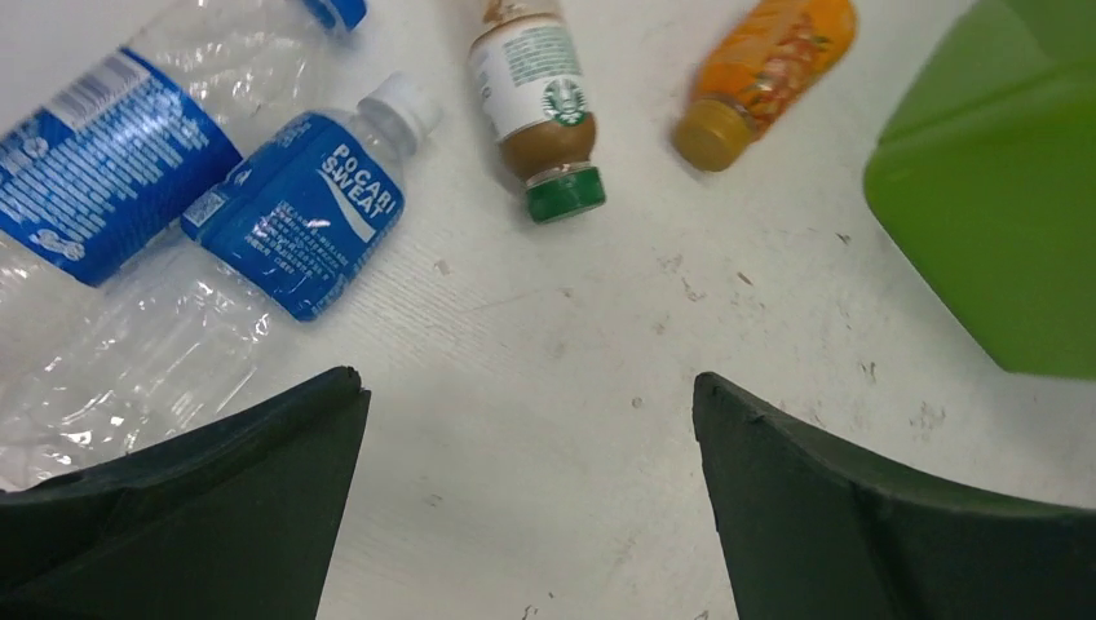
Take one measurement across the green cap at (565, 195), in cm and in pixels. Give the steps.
Real size ≈ 3.7 cm
Opposite edges: (529, 207), (601, 185)
Apparent size = √((601 − 529)² + (207 − 185)²) = 75 px
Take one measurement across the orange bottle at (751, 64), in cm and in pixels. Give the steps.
Real size ≈ 5.4 cm
Opposite edges: (727, 39), (790, 104)
Apparent size = √((790 − 727)² + (104 − 39)²) = 91 px
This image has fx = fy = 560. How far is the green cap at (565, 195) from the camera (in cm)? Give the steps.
Distance = focal length × real size ÷ apparent size = 560 × 3.7 ÷ 75 = 27.6 cm
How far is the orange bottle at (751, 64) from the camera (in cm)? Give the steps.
Distance = focal length × real size ÷ apparent size = 560 × 5.4 ÷ 91 = 33.2 cm
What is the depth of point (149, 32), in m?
0.22
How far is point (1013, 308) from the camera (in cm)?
38.6
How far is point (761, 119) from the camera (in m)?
0.32
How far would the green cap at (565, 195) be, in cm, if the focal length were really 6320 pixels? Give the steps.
Distance = focal length × real size ÷ apparent size = 6320 × 3.7 ÷ 75 = 311.8 cm
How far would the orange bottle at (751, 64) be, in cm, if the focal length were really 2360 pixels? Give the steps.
Distance = focal length × real size ÷ apparent size = 2360 × 5.4 ÷ 91 = 140.0 cm
